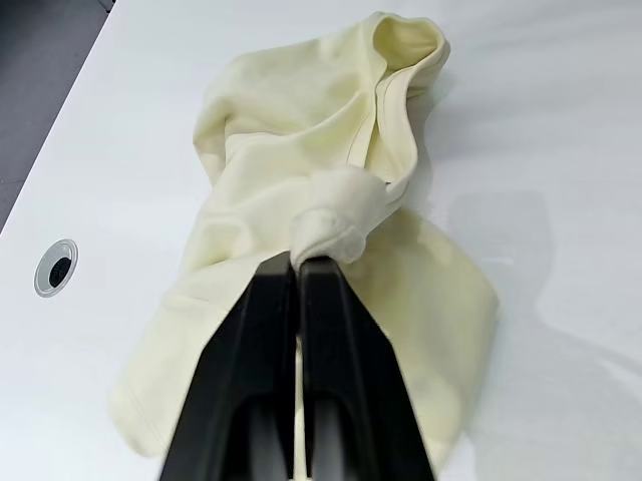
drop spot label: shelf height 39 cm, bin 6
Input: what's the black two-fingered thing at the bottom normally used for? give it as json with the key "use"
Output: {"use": "gripping and picking up objects"}
Input: What distance separates the spot at pixel (621, 436) from the camera?
Output: Roughly 12.3 cm.
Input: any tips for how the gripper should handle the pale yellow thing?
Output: pinch a fold and lift slowly
Input: between the spot at pixel (442, 232) and the spot at pixel (255, 126) which is further from camera
Output: The spot at pixel (255, 126).
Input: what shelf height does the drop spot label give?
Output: 39 cm
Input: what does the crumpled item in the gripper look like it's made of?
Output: it looks like a soft, smooth fabric.
Input: how far away is the T-shirt at (336, 215) from the camera in this shot
Output: Roughly 8.8 cm.
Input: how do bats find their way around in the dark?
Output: most bats use echolocation, making sounds and listening for the echoes.
Input: What's the range from the camera to the spot at pixel (255, 134)?
Output: Roughly 19.6 cm.
